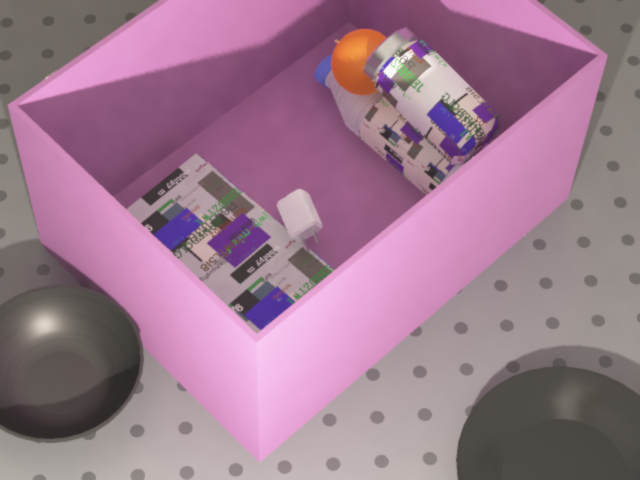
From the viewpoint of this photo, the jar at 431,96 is 1.42 meters away.
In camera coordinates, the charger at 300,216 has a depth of 1.47 meters.
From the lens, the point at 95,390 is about 1.43 meters away.
